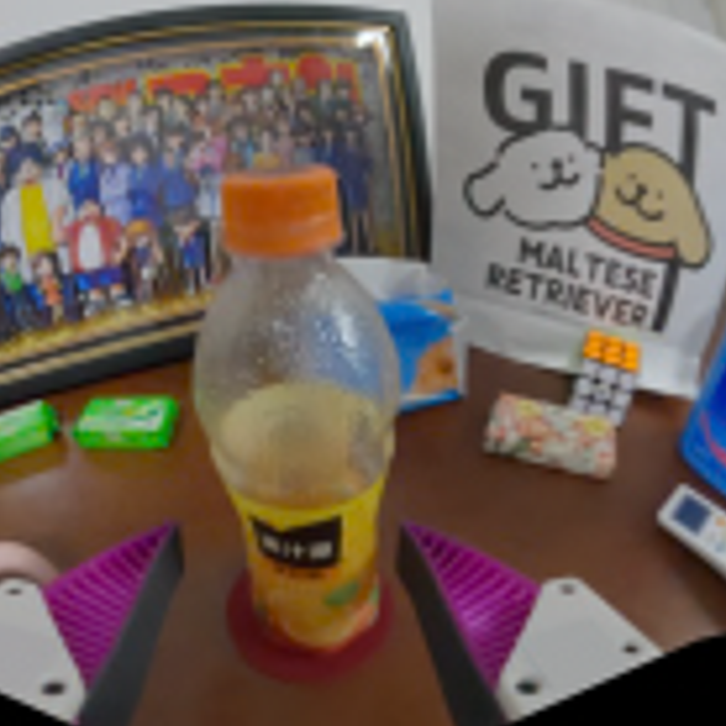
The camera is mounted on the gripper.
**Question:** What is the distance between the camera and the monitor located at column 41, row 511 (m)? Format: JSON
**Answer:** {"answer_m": null}

**Question:** Give the depth of the table located at column 549, row 507 relative to the camera. Report lengths in m. Format: JSON
**Answer:** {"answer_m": 0.284}

**Question:** Where in the image do you see a gift bag, and how far from the camera (in m)? Format: JSON
**Answer:** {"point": [581, 202], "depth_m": 0.347}

**Question:** Relative to the point at column 633, row 470, how far back does the point at column 423, row 144 sit (m)? Format: JSON
**Answer:** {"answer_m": 0.170}

**Question:** What depth would a depth sensor at the camera report for the point at column 402, row 512 (m)? Format: JSON
**Answer:** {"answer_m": 0.287}

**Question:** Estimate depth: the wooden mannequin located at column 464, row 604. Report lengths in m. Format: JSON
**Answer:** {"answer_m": null}

